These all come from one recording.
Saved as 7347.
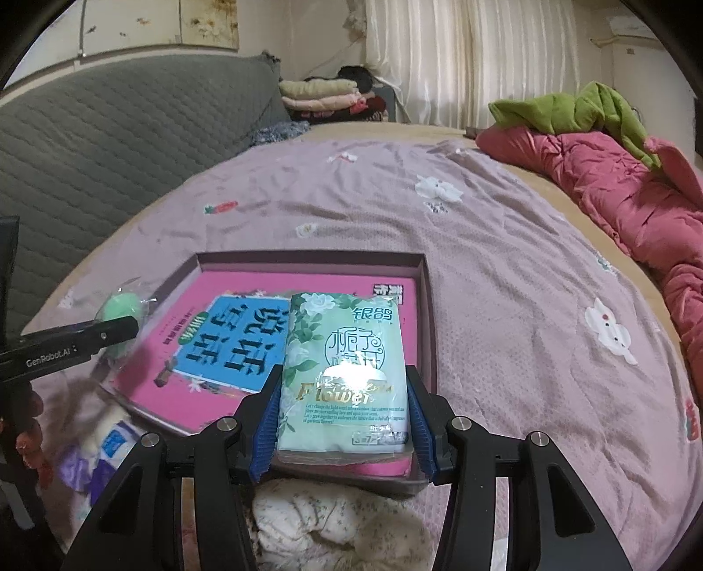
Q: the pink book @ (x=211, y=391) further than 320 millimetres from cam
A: nope
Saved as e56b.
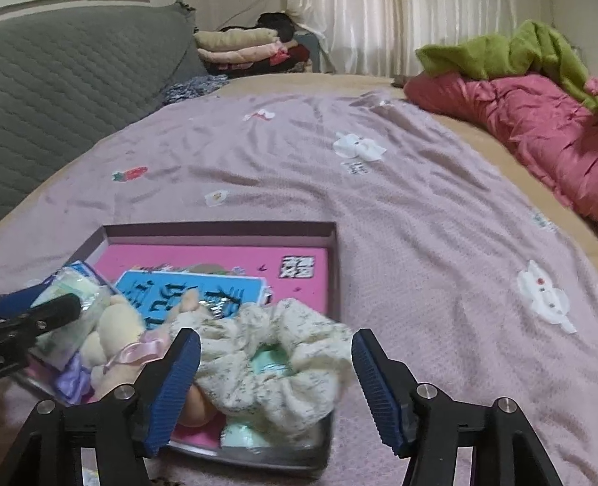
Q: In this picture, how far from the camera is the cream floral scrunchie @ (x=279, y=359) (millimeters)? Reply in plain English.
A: Around 163 millimetres.
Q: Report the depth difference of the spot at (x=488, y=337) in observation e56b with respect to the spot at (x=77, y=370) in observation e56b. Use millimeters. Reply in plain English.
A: 51 millimetres, approximately.
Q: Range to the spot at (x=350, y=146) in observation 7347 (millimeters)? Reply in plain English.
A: Roughly 730 millimetres.
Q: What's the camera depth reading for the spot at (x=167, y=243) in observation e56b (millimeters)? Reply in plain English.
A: Looks like 322 millimetres.
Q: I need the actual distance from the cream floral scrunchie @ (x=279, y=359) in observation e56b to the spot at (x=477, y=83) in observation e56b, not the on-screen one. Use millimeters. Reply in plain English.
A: Somewhere around 922 millimetres.
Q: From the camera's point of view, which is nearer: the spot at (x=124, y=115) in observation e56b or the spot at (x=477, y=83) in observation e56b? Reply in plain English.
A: The spot at (x=477, y=83) in observation e56b is nearer the lens.
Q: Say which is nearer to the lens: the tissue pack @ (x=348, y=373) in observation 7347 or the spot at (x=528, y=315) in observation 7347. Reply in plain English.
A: the tissue pack @ (x=348, y=373) in observation 7347
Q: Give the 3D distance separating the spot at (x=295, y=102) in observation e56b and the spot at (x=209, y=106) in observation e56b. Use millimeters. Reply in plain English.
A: Looks like 266 millimetres.
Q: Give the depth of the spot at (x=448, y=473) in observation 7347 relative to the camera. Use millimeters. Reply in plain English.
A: 62 millimetres, roughly.
